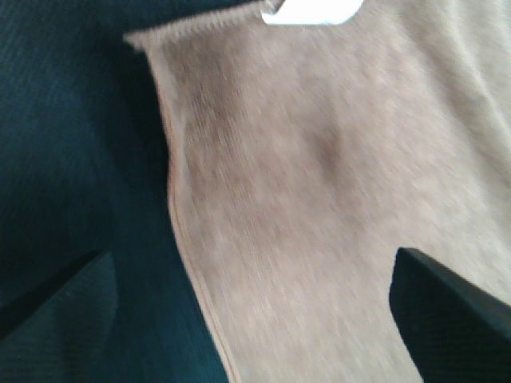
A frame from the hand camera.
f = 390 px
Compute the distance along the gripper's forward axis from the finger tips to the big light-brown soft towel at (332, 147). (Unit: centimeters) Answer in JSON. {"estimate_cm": 5.4}
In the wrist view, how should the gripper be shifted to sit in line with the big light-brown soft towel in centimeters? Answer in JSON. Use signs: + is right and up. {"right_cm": 3.3, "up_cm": 2.5}
